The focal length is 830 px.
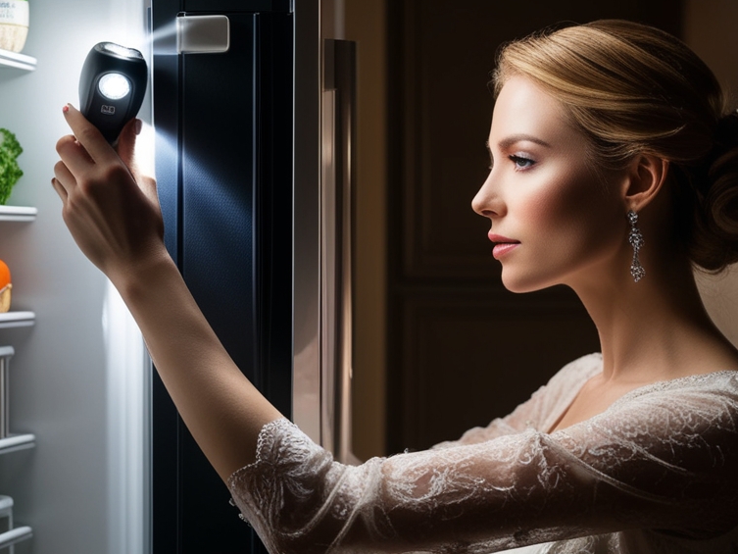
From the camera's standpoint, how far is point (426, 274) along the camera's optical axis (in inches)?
95.7

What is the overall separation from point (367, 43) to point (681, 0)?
0.92 m

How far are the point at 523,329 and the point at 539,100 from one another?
1.51m

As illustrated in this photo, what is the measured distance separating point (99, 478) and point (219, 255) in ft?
1.11

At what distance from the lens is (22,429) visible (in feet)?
3.37

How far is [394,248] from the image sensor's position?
8.05ft

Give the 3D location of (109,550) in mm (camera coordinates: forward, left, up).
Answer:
(989, 309, -326)

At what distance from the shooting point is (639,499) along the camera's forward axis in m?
0.82

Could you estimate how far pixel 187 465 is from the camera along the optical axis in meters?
0.90

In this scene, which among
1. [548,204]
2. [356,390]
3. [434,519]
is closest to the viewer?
[434,519]

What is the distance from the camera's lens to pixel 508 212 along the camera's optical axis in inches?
39.0

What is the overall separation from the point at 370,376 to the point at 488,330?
0.37m

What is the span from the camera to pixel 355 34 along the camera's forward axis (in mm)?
2435

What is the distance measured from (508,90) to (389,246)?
4.74 ft

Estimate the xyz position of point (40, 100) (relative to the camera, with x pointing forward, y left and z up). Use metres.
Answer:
(1.01, 0.40, 0.21)

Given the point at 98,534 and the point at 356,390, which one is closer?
the point at 98,534

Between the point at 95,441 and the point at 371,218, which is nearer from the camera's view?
the point at 95,441

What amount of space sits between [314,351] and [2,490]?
1.54 feet

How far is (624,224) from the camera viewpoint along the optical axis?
988mm

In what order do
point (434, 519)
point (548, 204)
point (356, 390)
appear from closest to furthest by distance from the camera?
point (434, 519), point (548, 204), point (356, 390)

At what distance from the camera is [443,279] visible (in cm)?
243

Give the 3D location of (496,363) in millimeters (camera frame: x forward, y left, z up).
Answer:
(2418, -372, -252)

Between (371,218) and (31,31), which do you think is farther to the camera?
(371,218)
